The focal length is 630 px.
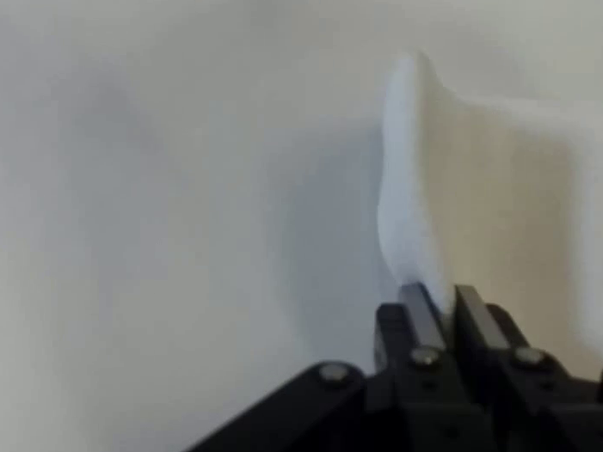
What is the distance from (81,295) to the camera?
0.197 metres

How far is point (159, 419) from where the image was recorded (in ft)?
0.648

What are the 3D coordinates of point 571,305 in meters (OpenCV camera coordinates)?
(0.085, 0.025, 0.196)

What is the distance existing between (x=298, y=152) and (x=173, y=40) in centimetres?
5.1

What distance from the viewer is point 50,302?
19.7cm

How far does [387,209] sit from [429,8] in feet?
0.218

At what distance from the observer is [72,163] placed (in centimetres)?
19.7

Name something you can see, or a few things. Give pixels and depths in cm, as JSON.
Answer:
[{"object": "towel", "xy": [405, 206], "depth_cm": 18.0}]

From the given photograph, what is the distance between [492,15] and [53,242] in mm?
154

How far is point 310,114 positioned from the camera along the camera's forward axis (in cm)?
19.9

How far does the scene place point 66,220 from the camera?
19.7 centimetres

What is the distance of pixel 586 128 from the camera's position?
0.199 metres

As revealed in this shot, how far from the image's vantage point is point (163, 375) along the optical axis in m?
0.198

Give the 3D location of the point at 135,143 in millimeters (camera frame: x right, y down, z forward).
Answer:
(-51, -25, 197)

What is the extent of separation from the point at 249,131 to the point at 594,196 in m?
0.110
